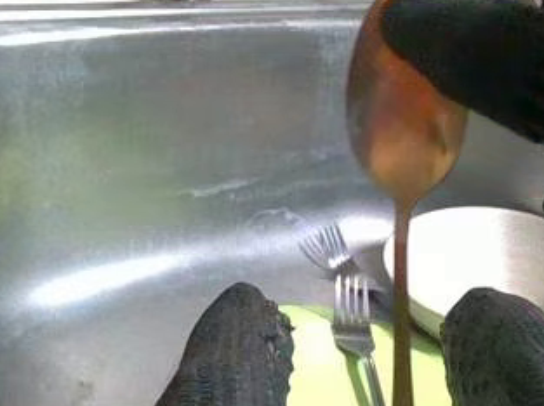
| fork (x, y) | [355, 320] |
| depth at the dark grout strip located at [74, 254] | dark grout strip not found |
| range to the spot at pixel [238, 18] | 47.9 centimeters |
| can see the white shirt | no |
